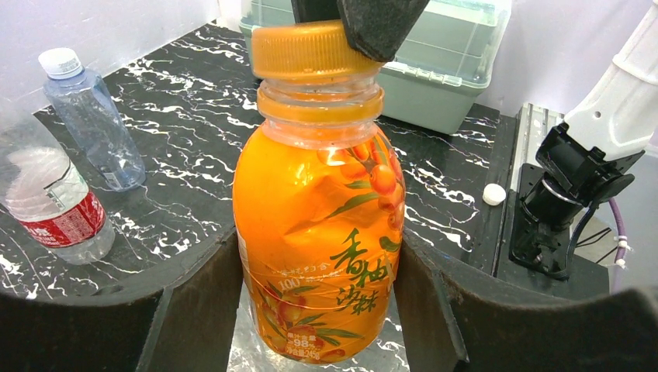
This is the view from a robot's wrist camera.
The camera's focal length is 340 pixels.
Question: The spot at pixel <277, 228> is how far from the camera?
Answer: approx. 10.1 cm

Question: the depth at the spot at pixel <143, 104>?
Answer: approx. 58.2 cm

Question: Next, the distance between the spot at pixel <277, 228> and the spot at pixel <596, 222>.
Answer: approx. 55.0 cm

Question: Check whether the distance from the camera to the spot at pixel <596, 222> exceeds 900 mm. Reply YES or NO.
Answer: NO

